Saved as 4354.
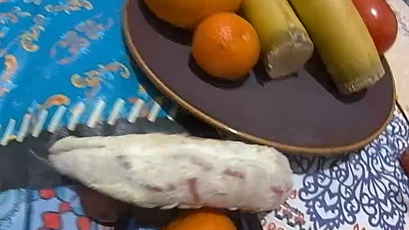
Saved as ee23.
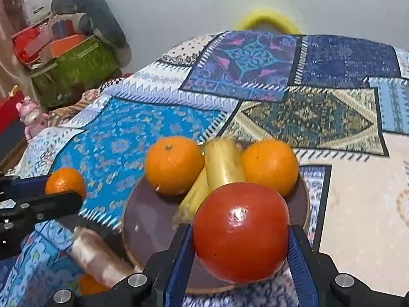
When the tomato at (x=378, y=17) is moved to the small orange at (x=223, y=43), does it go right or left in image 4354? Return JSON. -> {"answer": "left"}
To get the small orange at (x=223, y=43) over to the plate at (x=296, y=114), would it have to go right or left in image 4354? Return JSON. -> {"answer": "right"}
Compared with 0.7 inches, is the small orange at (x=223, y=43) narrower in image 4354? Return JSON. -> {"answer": false}
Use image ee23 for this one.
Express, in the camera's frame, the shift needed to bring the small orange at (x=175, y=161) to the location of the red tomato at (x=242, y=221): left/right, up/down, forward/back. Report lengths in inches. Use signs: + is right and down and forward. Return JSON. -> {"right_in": 2.6, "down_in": 1.2, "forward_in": -6.1}
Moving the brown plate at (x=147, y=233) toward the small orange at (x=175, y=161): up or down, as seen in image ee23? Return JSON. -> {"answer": "up"}
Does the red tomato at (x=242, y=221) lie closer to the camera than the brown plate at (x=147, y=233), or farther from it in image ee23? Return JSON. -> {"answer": "closer"}
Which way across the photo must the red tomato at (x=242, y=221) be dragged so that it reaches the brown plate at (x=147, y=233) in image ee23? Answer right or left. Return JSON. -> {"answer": "left"}
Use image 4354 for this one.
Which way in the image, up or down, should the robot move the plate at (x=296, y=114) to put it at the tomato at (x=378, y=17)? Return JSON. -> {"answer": "up"}
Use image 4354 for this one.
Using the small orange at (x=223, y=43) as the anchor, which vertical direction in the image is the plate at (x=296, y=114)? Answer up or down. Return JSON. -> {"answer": "down"}
